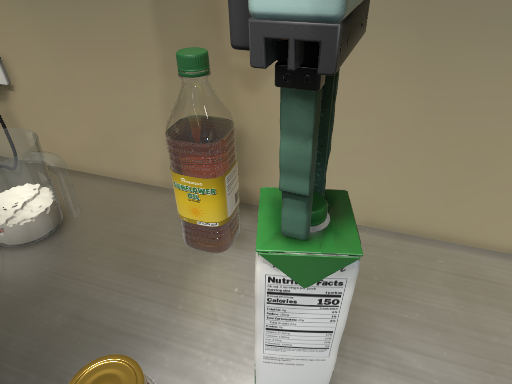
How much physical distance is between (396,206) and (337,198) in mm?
312

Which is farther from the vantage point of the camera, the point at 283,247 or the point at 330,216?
the point at 330,216

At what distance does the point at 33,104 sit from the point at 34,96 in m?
0.019

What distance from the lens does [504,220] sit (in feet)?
1.632

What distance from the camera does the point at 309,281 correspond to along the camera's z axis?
0.235 metres

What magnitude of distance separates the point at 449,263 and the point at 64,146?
694mm

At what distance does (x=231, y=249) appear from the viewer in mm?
539

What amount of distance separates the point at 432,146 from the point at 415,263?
0.540ft

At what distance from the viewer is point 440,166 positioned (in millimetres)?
484

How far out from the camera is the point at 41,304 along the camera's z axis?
46.3cm

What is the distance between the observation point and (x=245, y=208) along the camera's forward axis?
0.619m

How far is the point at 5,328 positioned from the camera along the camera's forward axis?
17.15 inches

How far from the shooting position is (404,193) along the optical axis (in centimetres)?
52.3

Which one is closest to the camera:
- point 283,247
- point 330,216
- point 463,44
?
point 283,247

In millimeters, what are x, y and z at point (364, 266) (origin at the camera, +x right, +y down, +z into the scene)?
(152, 104, 508)

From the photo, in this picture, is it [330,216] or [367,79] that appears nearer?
[330,216]

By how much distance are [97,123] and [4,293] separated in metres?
0.305

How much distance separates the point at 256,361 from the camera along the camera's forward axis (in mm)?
302

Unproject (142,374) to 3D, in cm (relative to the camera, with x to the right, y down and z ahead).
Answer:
(-8.7, 14.1, 28.0)

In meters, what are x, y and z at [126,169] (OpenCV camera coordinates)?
(-0.242, -0.042, 0.679)

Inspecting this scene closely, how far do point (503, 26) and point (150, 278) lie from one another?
51.0 cm

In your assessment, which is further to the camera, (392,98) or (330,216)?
(392,98)

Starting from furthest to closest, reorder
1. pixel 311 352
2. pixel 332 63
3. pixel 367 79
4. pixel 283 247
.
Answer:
pixel 367 79 > pixel 311 352 > pixel 283 247 > pixel 332 63
